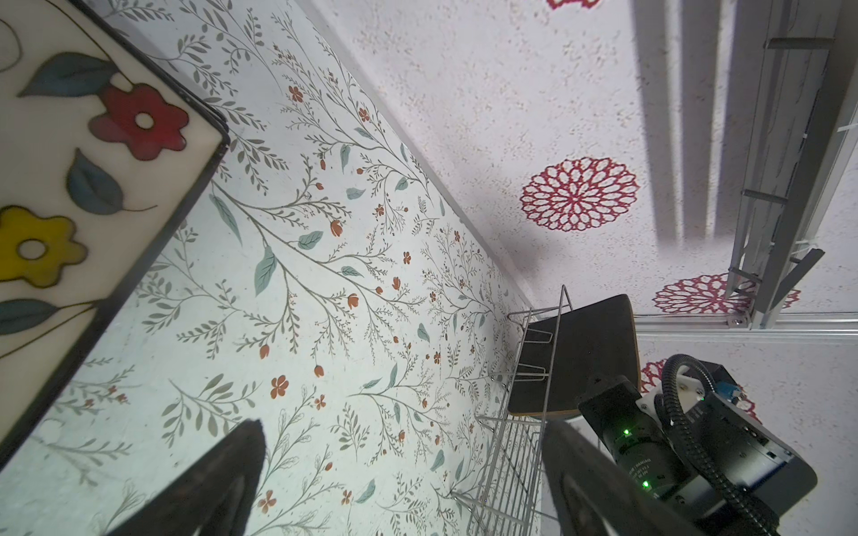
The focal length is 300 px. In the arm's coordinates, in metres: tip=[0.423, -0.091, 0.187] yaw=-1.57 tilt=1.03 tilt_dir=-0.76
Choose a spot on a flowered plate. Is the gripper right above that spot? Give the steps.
Flowered plate: pixel (69, 186)
Going straight down, the gripper lands at: (201, 383)
Gap right in the image ≈ -0.080 m
Gap up in the image ≈ 0.098 m
Image right, in the arm's axes = (cos(yaw), sin(yaw)) = (cos(-1.57), sin(-1.57)) = (0.001, -1.000)
Image up, in the arm's axes = (-sin(yaw), cos(yaw)) = (1.000, 0.001)
Move = gap right × image right + gap up × image up = -0.080 × (0.001, -1.000) + 0.098 × (1.000, 0.001) = (0.098, 0.080) m
New position = tip + move = (0.423, -0.091) + (0.098, 0.080) = (0.521, -0.011) m
Distance to move = √(0.098² + 0.080²) = 0.127 m
Lined up (within 0.02 m)? 0.127 ≥ 0.02, so no
